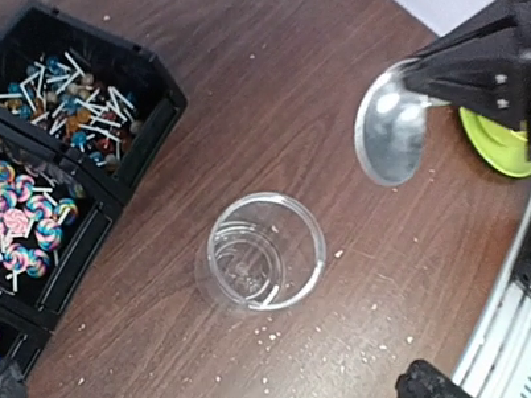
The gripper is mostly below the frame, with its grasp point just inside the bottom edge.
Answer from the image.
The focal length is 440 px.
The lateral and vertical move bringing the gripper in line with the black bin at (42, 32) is 16.8 cm to the left and 3.5 cm up.
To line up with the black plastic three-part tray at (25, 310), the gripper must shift left.
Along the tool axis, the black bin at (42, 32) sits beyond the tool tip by 35.8 cm.
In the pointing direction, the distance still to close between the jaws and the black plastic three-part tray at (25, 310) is 16.2 cm.
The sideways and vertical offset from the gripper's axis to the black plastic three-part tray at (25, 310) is 13.8 cm to the left and 13.7 cm down.
